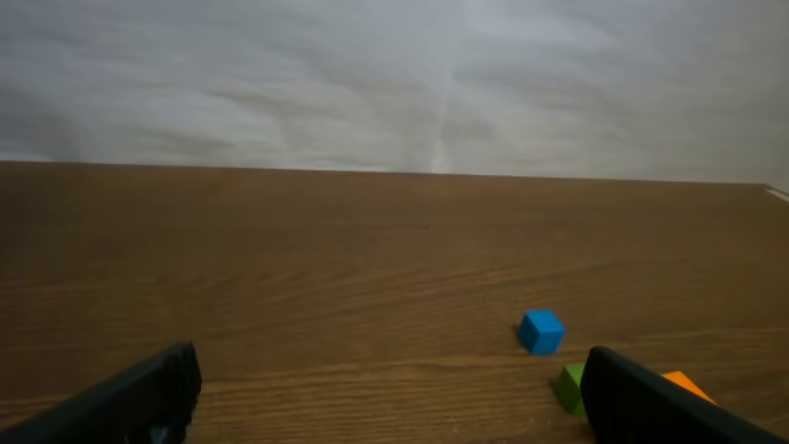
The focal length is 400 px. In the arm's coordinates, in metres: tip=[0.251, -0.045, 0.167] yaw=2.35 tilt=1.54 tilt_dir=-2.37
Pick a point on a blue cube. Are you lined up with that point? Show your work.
Blue cube: pixel (540, 332)
Where the gripper would land if lowered straight down: below the picture
Offset right in the picture ≈ 0.147 m
Offset up in the picture ≈ 0.192 m
Picture right, in the arm's axes = (cos(yaw), sin(yaw)) = (cos(2.35), sin(2.35)) = (-0.703, 0.711)
Picture up, in the arm's axes = (-sin(yaw), cos(yaw)) = (-0.711, -0.703)
Move = offset right × picture right + offset up × picture up = 0.147 × (-0.703, 0.711) + 0.192 × (-0.711, -0.703) = (-0.240, -0.030) m
Goal = tip + move = (0.251, -0.045) + (-0.240, -0.030) = (0.011, -0.075) m
Distance to move = √((-0.240)² + (-0.030)²) = 0.242 m
Lined up (within 0.02 m)? 0.242 ≥ 0.02, so no
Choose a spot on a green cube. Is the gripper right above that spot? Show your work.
Green cube: pixel (568, 382)
Where the gripper would land if lowered straight down: below the picture
Offset right in the picture ≈ 0.159 m
Offset up in the picture ≈ 0.147 m
Picture right, in the arm's axes = (cos(yaw), sin(yaw)) = (cos(2.35), sin(2.35)) = (-0.703, 0.711)
Picture up, in the arm's axes = (-sin(yaw), cos(yaw)) = (-0.711, -0.703)
Move = offset right × picture right + offset up × picture up = 0.159 × (-0.703, 0.711) + 0.147 × (-0.711, -0.703) = (-0.216, 0.010) m
Goal = tip + move = (0.251, -0.045) + (-0.216, 0.010) = (0.035, -0.035) m
Distance to move = √((-0.216)² + 0.010²) = 0.216 m
Lined up (within 0.02 m)? 0.216 ≥ 0.02, so no
